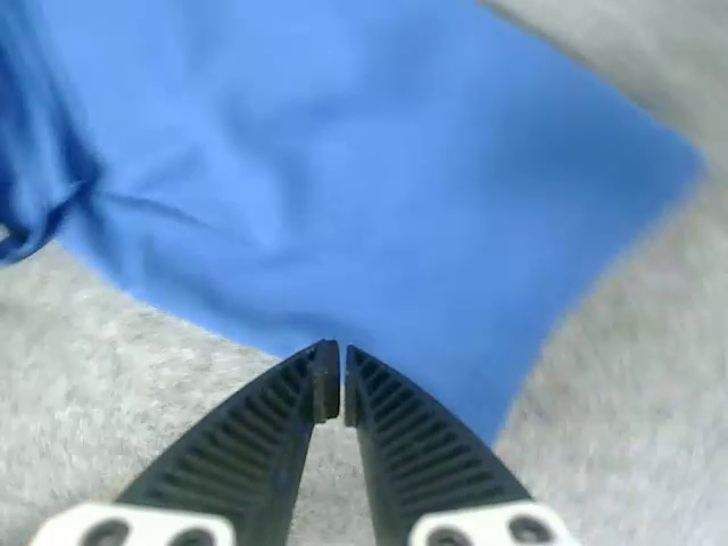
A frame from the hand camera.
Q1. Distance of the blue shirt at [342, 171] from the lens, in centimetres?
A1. Estimated at 19.9cm.

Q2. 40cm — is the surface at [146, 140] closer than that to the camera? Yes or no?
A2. Yes

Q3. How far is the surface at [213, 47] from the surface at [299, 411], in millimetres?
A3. The distance is about 138mm.

